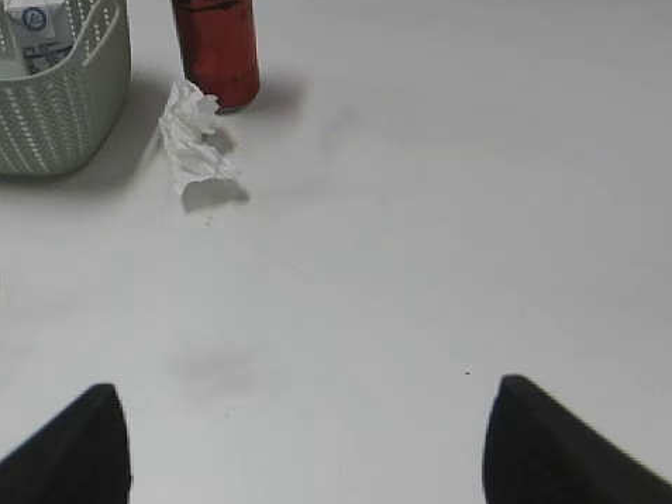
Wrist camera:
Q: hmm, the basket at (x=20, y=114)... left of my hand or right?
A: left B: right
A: A
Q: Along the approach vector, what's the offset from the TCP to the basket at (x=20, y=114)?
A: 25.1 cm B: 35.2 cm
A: B
